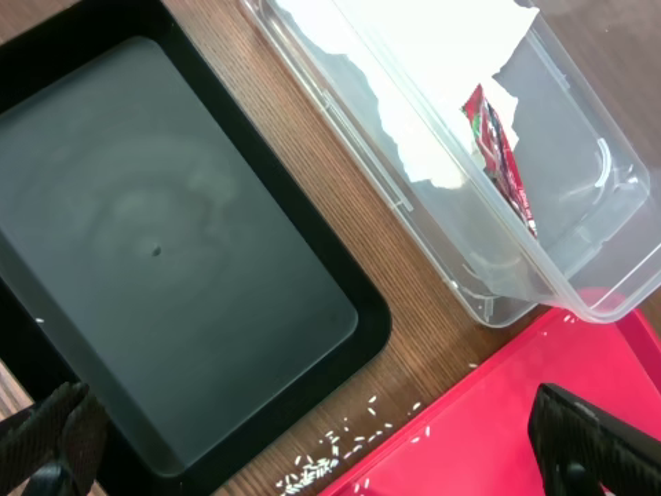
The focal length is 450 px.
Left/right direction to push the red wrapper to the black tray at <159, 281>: left.
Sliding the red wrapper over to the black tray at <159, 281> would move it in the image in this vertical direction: down.
